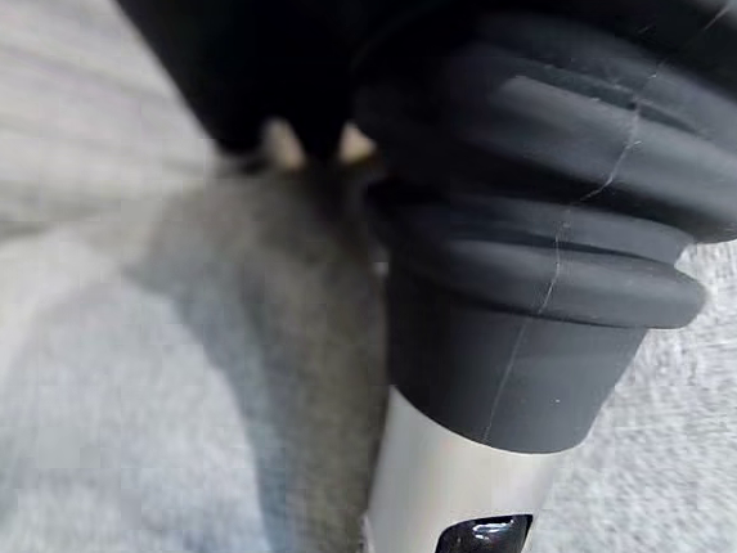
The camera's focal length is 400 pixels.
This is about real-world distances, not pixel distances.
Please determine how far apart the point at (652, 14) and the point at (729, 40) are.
about 1.5 centimetres

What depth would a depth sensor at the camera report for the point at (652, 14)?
about 6.9 centimetres

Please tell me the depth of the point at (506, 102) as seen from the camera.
about 7.2 centimetres

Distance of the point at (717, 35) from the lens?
about 6.9 centimetres

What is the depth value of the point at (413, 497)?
about 9.0 centimetres

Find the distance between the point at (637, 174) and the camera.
about 6.9 centimetres

